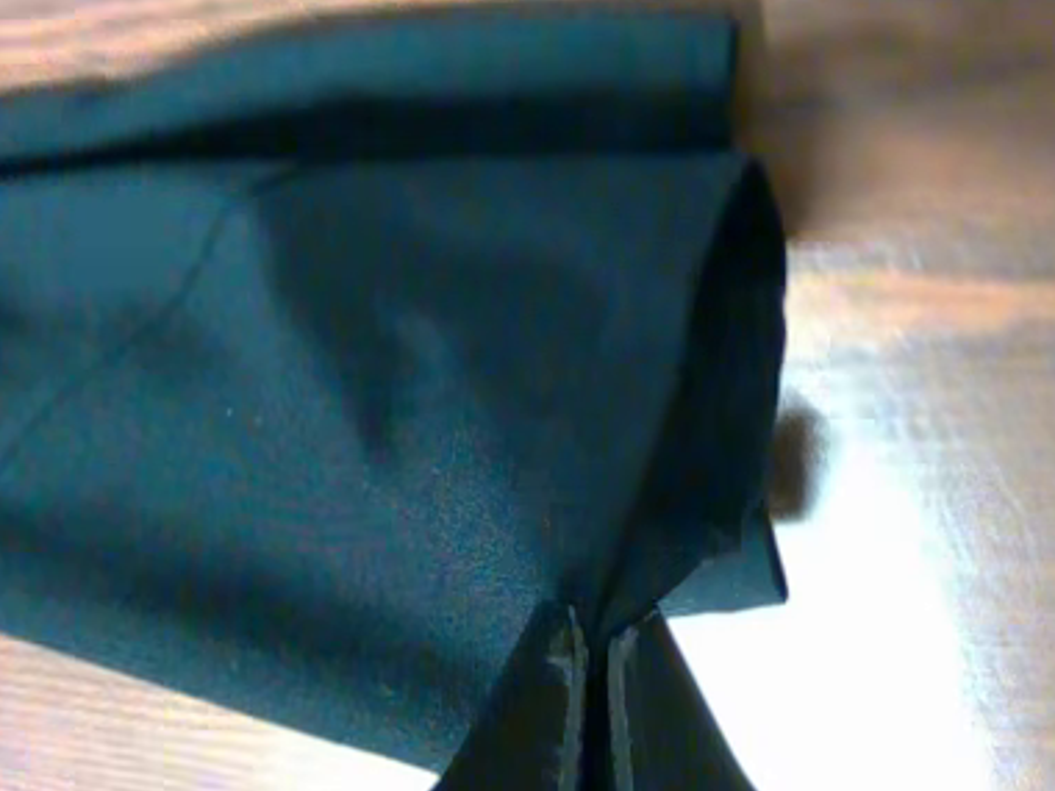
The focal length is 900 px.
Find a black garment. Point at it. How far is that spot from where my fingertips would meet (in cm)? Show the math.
Where the fingertips would meet: pixel (598, 668), depth: about 9.5 cm
Black garment: pixel (254, 353), depth: about 20.9 cm
Ahead = object depth - fingertip depth = 20.9 - 9.5 = 11.4 cm
Right of the fingertips: about -8.0 cm
Down from the fingertips: about -3.1 cm
Straight-line distance = sqrt(ahead^2 + right^2 + down^2) = sqrt(11.4^2 + (-8.0)^2 + (-3.1)^2) = 14.3 cm
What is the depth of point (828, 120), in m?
0.167
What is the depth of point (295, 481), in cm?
21.4
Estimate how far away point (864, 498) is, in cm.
17.8
